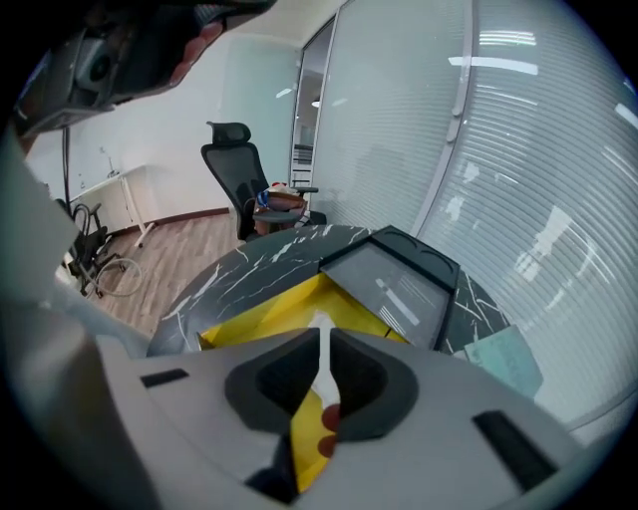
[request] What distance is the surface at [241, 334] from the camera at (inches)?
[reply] It's about 7 inches away.
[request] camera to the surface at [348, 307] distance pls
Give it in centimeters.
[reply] The depth is 25 centimeters.
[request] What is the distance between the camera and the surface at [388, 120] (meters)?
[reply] Around 0.52 meters.
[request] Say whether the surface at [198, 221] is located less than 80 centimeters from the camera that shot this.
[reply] no
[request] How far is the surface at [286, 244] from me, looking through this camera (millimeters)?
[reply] Estimated at 388 millimeters.
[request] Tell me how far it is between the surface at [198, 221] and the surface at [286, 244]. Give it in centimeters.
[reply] Close to 204 centimeters.
